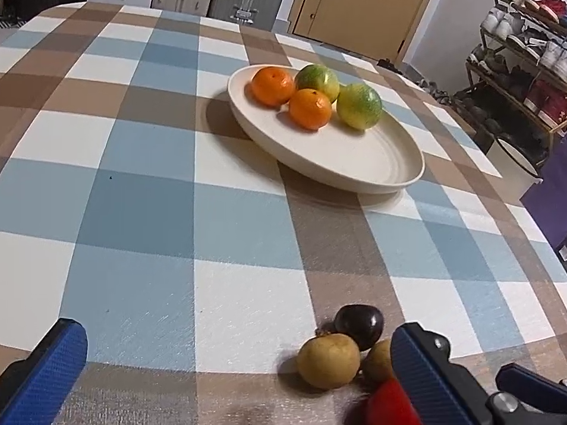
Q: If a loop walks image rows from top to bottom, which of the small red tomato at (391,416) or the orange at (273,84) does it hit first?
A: the orange
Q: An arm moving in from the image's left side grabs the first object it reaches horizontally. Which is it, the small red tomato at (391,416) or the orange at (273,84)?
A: the orange
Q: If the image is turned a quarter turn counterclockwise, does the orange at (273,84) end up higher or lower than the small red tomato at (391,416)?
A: lower
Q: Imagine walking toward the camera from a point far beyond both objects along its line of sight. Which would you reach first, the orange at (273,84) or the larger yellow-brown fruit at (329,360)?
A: the orange
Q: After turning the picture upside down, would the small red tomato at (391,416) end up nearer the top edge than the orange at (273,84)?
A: yes
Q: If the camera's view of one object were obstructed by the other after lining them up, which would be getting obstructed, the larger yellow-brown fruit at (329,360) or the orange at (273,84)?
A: the orange
